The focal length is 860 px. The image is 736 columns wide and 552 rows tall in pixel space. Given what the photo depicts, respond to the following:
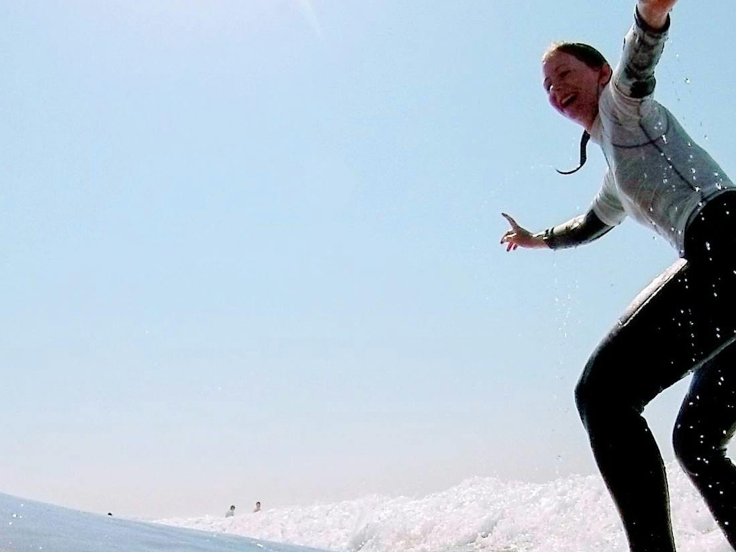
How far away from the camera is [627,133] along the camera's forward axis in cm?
283

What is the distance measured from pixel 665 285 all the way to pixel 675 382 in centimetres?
31

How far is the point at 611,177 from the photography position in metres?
3.17

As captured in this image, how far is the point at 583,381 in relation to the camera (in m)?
2.81

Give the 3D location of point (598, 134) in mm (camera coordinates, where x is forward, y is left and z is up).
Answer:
(3015, -807, 489)

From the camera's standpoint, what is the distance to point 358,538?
868cm

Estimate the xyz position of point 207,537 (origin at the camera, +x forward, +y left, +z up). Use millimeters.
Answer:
(2946, 549, -905)

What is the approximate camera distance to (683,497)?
561cm

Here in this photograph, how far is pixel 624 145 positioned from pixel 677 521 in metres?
3.01

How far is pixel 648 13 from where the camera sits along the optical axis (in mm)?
2496

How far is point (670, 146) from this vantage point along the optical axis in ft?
9.25

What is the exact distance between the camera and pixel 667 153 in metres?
2.82

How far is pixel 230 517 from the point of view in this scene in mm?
23084

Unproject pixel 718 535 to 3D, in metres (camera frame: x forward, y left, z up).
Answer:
(3.75, -1.57, -1.16)

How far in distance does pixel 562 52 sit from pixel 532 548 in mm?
3888
